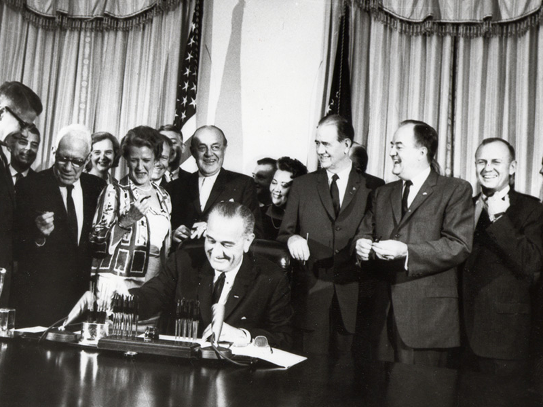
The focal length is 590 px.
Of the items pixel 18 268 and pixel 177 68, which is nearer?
pixel 18 268

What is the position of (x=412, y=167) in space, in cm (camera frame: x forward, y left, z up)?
(313, -74, 19)

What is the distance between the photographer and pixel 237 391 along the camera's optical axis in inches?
54.8

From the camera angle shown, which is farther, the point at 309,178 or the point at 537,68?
the point at 537,68

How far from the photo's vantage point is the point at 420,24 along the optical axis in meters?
4.41

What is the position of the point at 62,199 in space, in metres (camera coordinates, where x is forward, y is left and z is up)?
(3.74, 1.36, 0.02)

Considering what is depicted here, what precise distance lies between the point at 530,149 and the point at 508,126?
229mm

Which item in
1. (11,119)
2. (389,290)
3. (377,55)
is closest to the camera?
(389,290)

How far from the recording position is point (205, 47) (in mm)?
4546

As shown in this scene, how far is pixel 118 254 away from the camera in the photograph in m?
3.79

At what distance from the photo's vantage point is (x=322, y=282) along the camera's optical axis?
3196 mm

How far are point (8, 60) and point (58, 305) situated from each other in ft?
6.56

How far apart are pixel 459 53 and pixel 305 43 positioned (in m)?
1.12

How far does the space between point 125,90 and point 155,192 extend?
1036 millimetres

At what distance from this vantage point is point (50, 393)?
126 cm

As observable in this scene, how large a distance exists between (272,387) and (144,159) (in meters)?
2.87

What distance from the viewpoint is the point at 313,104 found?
14.3ft

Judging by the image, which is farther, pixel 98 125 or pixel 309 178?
pixel 98 125

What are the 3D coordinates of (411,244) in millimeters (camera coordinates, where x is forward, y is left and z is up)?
(2877, -677, -199)

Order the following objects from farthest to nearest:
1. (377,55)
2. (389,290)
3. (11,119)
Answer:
(377,55) → (11,119) → (389,290)

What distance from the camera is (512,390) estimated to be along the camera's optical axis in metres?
1.58

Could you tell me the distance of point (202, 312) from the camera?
2.60 meters

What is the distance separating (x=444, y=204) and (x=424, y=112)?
4.98 feet
